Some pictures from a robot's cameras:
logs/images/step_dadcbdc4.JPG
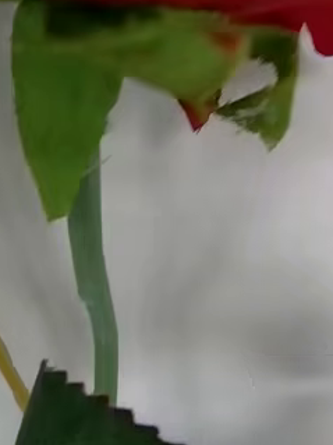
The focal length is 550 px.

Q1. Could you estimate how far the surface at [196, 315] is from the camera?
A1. about 120 mm

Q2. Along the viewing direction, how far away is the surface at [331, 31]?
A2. about 99 mm

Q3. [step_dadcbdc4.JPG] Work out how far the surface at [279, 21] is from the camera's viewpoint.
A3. about 98 mm

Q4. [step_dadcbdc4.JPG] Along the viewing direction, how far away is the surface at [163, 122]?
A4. about 106 mm

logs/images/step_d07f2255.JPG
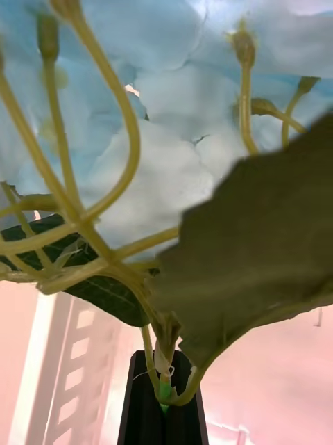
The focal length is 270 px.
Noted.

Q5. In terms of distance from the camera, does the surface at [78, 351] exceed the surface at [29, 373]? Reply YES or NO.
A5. YES

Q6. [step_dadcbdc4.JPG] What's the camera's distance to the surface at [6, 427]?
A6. about 131 mm

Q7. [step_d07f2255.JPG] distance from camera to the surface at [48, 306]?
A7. about 200 mm

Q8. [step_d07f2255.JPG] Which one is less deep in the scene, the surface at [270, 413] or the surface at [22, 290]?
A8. the surface at [270, 413]

